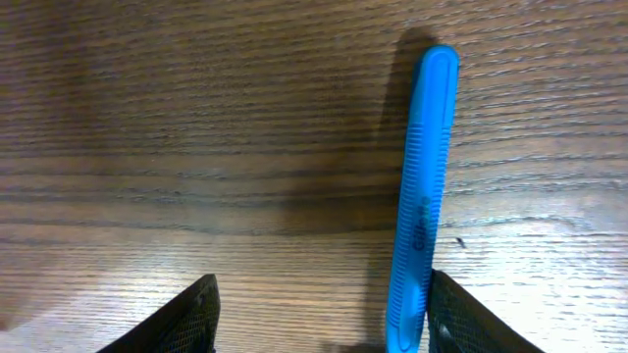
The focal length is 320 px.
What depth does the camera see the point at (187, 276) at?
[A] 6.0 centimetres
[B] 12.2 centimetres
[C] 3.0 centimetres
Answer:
[B] 12.2 centimetres
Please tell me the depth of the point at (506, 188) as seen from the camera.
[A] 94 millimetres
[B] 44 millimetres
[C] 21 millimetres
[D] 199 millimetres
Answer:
[A] 94 millimetres
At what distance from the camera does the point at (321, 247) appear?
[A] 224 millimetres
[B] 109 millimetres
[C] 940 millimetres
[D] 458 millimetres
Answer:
[B] 109 millimetres
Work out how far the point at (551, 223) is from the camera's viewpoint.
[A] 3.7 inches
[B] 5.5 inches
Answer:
[A] 3.7 inches
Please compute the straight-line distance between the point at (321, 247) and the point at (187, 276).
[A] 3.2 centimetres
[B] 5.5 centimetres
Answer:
[B] 5.5 centimetres
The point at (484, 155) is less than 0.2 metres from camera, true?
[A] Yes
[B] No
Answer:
[A] Yes
